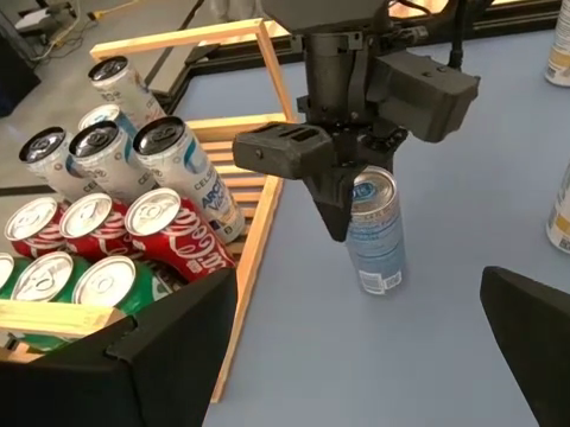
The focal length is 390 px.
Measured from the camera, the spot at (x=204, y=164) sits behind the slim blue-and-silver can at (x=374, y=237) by 3.2 inches.
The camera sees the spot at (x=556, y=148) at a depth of 16.6 inches.
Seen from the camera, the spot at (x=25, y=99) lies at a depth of 115.8 inches.
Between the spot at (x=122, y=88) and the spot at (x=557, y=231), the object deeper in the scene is the spot at (x=122, y=88).
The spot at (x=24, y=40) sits 129.8 inches from the camera.
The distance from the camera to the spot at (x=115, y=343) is 2.6 inches.
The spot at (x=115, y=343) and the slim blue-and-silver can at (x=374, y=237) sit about 10.0 inches from each other.
